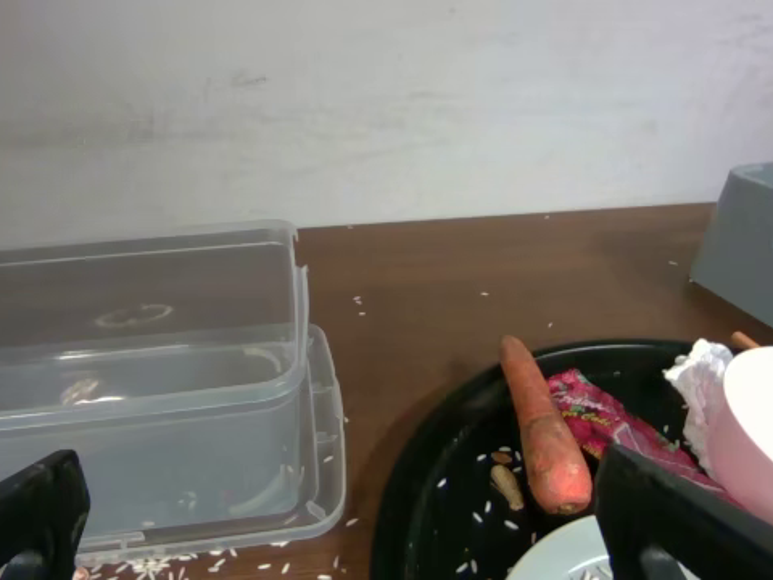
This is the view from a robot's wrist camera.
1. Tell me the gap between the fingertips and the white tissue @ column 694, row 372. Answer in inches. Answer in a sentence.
I'd put it at 11.4 in.
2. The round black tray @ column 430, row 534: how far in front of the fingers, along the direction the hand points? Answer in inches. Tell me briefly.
About 4.5 in.
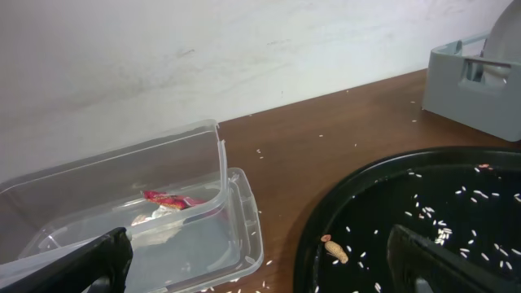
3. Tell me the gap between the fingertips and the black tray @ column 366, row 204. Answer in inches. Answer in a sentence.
I'd put it at 10.1 in.
